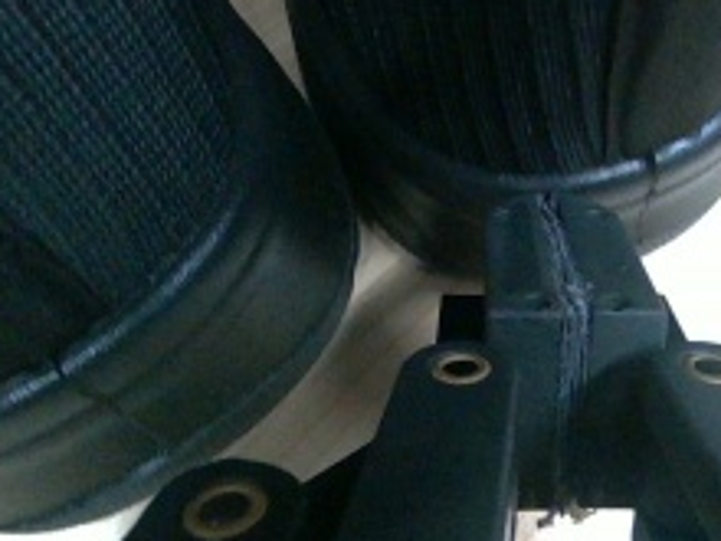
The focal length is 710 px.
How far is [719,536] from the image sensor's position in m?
0.05

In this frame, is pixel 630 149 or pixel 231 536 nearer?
pixel 231 536

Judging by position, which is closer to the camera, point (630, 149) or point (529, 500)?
point (529, 500)

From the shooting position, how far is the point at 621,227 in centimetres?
8.9

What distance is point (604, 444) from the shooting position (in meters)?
0.08

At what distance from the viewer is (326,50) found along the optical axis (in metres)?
0.12

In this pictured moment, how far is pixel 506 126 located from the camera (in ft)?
0.35

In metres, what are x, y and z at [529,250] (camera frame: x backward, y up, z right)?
(-0.086, 0.002, 0.021)

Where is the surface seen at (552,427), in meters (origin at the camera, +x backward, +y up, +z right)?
(-0.080, -0.018, 0.022)

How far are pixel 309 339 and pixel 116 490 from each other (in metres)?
0.04

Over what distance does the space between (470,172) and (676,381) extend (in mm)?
57

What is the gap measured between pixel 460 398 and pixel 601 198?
5.7cm

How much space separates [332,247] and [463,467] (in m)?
0.07

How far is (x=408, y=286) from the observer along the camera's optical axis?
14.2 centimetres

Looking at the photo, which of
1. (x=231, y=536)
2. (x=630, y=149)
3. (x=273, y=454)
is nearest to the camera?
(x=231, y=536)

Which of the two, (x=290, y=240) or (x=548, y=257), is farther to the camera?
(x=290, y=240)

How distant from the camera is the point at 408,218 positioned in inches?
5.11

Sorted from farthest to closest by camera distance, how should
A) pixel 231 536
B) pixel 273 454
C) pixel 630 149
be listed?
pixel 273 454 → pixel 630 149 → pixel 231 536

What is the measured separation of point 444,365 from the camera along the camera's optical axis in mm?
75

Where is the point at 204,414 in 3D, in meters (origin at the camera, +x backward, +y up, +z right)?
(-0.119, -0.023, -0.024)

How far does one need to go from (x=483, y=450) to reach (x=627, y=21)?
0.211ft

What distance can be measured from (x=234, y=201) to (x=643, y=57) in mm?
62

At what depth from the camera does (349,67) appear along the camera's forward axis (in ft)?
0.38
